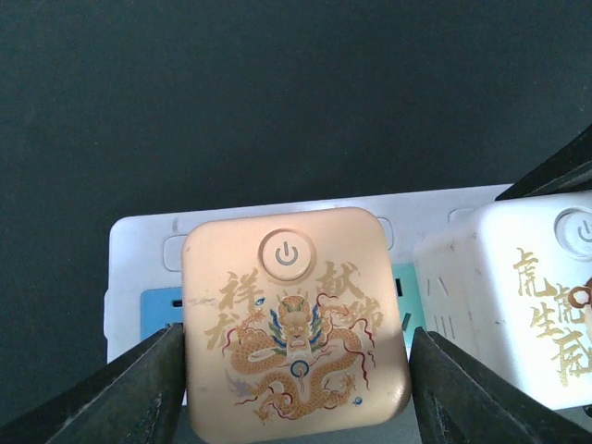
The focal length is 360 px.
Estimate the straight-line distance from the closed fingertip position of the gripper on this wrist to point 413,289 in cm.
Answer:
6.6

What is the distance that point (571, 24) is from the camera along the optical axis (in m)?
0.230

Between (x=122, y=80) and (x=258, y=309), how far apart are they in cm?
17.7

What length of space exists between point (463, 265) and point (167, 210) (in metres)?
0.141

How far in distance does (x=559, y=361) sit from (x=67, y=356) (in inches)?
7.48

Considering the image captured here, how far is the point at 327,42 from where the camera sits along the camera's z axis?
0.217m

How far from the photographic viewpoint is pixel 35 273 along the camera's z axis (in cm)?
17.5

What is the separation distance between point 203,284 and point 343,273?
3.6 cm

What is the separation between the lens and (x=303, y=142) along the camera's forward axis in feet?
0.652

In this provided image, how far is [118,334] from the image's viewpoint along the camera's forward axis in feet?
0.451

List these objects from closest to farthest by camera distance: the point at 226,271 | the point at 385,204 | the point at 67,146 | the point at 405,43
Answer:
the point at 226,271 → the point at 385,204 → the point at 67,146 → the point at 405,43

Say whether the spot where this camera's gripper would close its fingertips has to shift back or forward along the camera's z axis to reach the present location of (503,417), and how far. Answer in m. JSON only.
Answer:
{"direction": "back", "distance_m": 0.038}

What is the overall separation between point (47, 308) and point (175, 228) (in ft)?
0.266

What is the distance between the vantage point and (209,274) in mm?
92

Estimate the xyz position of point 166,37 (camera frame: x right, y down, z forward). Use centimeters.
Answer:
(-7.7, -11.0, 21.2)

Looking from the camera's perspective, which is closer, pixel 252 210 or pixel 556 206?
pixel 556 206

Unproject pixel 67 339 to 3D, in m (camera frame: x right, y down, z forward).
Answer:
(-0.108, 0.054, 0.168)

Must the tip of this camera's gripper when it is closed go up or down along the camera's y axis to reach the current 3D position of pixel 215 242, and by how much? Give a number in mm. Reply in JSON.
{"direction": "up", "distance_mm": 28}

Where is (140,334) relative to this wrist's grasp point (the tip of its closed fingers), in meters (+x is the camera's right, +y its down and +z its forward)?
(-0.060, 0.009, 0.041)

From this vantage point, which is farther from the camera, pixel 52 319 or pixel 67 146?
pixel 67 146

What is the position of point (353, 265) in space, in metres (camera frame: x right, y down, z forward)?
(0.015, 0.011, 0.094)

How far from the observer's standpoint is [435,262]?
0.126 metres

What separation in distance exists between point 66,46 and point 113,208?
4.13 inches

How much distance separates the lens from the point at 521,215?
0.100 m

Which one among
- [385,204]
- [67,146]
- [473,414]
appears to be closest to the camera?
[473,414]

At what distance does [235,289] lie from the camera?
91mm

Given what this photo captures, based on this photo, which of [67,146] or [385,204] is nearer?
[385,204]
